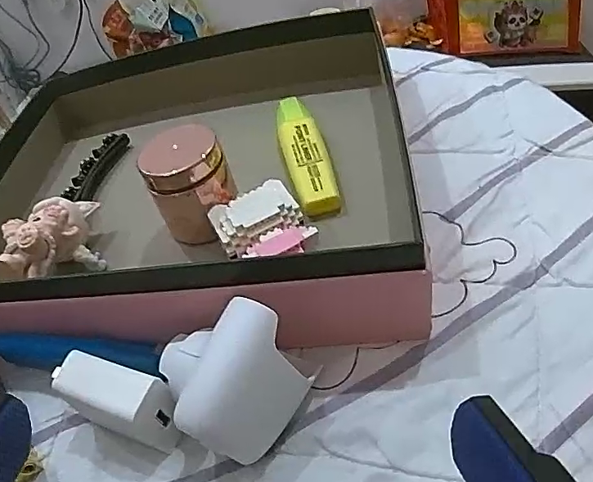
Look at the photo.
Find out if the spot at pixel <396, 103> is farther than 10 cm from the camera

yep

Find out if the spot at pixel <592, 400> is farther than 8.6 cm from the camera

yep

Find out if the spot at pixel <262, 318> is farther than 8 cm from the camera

yep

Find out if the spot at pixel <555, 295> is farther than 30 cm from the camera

nope

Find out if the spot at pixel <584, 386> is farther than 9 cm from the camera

yep

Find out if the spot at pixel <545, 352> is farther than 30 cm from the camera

nope

